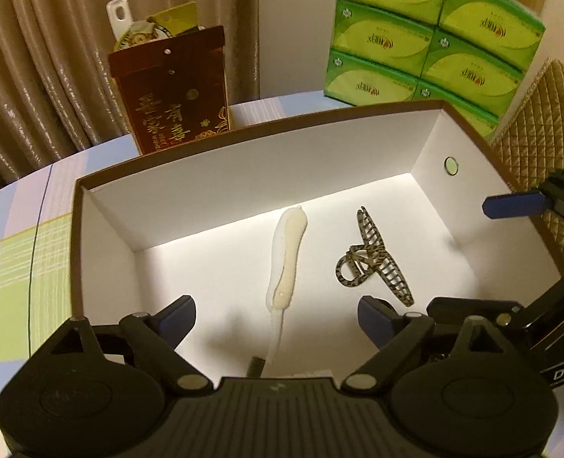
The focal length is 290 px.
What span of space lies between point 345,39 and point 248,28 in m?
0.884

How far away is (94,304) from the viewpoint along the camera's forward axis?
5.70 inches

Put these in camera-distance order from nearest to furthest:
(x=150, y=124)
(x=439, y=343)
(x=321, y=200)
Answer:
(x=439, y=343) → (x=150, y=124) → (x=321, y=200)

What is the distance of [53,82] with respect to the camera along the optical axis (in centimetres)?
72.3

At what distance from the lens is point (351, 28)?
0.983ft

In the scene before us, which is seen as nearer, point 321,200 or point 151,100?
point 151,100

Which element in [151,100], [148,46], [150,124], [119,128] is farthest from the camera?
[119,128]

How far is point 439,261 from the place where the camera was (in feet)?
0.881

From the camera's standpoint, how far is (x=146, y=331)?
82 mm

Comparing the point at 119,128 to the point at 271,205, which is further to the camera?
the point at 119,128

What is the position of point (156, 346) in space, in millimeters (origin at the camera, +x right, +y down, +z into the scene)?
(-37, 35, 75)

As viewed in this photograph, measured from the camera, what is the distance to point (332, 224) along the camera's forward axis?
285 millimetres

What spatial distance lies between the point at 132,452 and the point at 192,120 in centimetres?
27.2

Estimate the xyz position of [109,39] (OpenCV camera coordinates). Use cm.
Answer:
(-64.6, -71.5, 76.6)

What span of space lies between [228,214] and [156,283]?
0.308ft

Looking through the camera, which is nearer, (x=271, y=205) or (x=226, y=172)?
(x=226, y=172)

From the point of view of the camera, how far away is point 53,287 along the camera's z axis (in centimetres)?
23.2

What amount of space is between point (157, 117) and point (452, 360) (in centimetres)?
27.4

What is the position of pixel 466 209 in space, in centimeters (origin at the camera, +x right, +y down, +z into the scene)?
(19.1, -2.0, 25.3)

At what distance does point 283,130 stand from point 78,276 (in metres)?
0.170

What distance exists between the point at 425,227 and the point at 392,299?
0.318ft

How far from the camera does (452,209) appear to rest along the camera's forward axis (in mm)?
275

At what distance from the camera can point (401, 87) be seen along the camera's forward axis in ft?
1.090
